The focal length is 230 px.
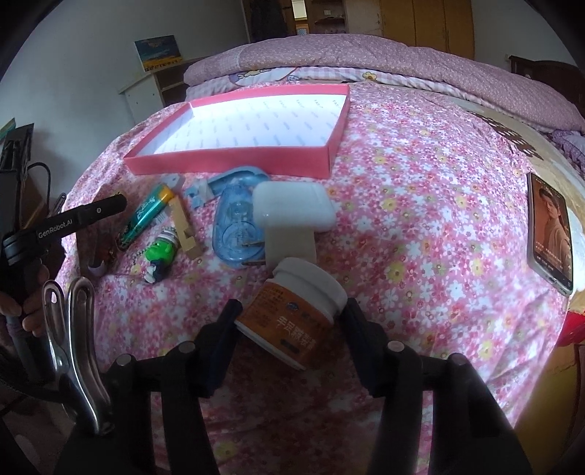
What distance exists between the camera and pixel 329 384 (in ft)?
0.333

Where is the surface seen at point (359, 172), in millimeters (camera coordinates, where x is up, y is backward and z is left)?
(64, -185, -59)

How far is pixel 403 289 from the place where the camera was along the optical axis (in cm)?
12.5

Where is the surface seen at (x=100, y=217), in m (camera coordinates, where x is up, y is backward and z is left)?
(0.026, -0.153, 0.181)

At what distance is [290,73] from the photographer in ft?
2.108

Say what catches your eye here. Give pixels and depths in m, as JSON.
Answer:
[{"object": "orange pill bottle", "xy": [293, 322], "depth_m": 0.092}]

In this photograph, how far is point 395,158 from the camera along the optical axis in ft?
0.625

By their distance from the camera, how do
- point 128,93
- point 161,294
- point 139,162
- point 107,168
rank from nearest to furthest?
point 161,294 < point 139,162 < point 107,168 < point 128,93

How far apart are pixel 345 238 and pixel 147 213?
17.7cm

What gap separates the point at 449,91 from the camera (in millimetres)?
515

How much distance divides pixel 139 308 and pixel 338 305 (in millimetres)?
147

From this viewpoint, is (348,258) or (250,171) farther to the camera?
(250,171)

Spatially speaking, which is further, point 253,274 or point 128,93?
point 128,93

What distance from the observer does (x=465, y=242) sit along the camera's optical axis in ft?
0.431

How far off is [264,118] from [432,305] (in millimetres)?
286

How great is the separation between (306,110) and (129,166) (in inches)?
10.16

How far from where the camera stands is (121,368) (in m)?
0.055

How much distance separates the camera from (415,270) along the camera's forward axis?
0.421ft
